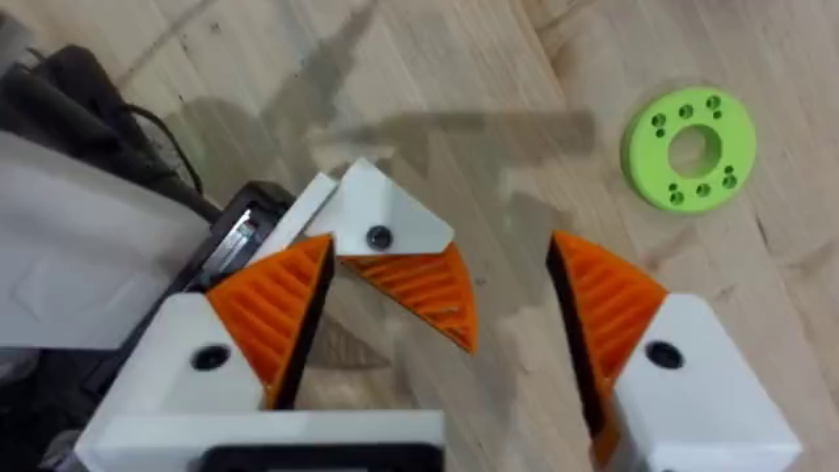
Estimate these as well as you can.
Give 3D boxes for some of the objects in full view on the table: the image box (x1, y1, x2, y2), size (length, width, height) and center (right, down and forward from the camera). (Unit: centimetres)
- green plastic ring: [623, 88, 756, 214], [9.0, 8.4, 2.0], [18.9, -6.1, 34.1] cm

